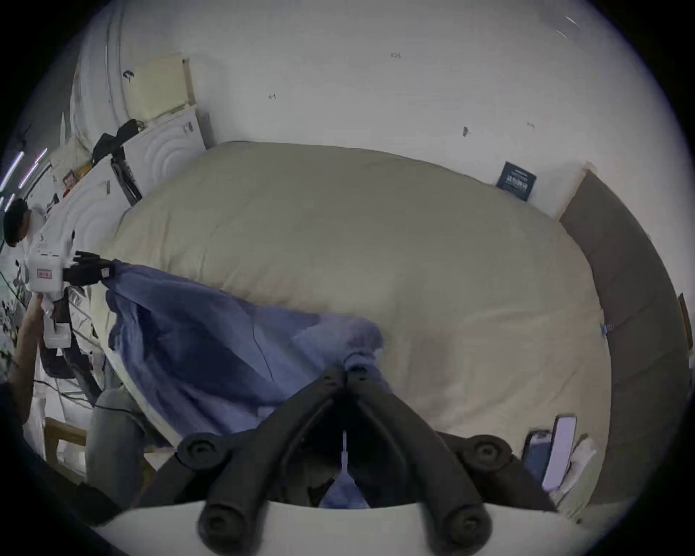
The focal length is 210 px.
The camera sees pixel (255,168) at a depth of 69.0cm.
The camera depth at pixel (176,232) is 46.2cm.
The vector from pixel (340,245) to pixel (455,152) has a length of 75.7cm.
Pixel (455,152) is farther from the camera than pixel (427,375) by 44.8cm.
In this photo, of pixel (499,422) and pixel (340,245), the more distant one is pixel (340,245).
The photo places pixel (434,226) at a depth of 47.3cm.
